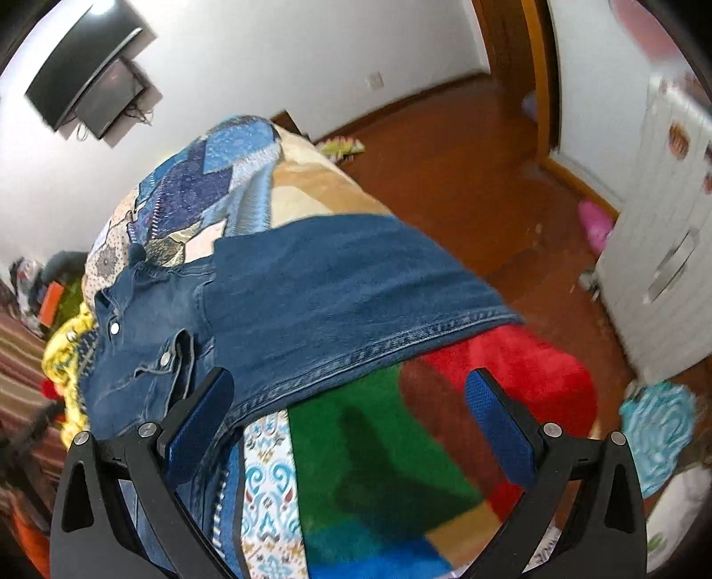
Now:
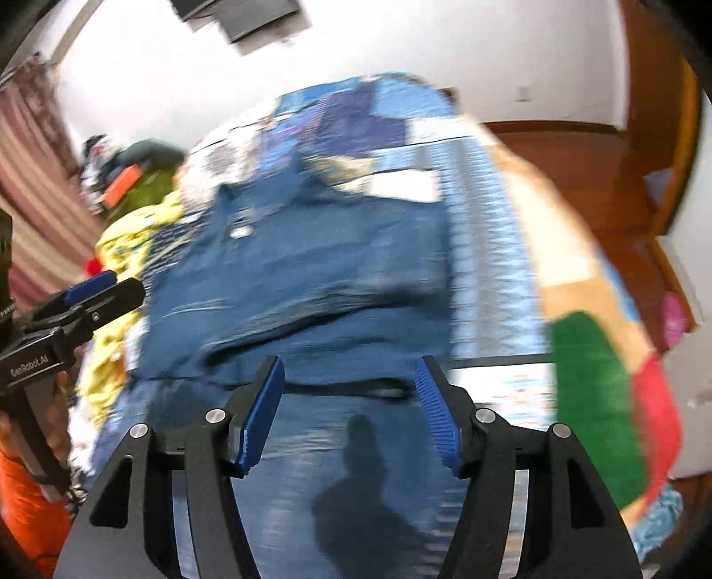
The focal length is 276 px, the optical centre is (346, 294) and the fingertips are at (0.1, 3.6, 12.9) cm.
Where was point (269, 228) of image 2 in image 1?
[128, 319]
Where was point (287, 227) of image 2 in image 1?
[136, 314]
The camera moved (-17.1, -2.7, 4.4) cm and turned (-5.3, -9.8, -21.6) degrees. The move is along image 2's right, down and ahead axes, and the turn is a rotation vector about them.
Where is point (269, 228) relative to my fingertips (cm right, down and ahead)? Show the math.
In image 1: (128, 319)
Lens distortion: too large to triangulate
Depth ≈ 33.8 cm
Right of the camera ≈ -9.9 cm
Down from the camera ≈ -8.5 cm
Offset = (right, down, depth) − fingertips = (-9.9, -8.5, 33.8) − (0.1, 3.6, 12.9) = (-10.0, -12.1, 20.9) cm
Would the fingertips close on that exact spot? no
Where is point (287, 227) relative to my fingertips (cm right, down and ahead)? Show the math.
In image 1: (136, 314)
Lens distortion: too large to triangulate
Depth ≈ 33.0 cm
Right of the camera ≈ -7.4 cm
Down from the camera ≈ -8.4 cm
Offset = (right, down, depth) − fingertips = (-7.4, -8.4, 33.0) − (0.1, 3.6, 12.9) = (-7.5, -12.0, 20.1) cm
Would the fingertips close on that exact spot? no
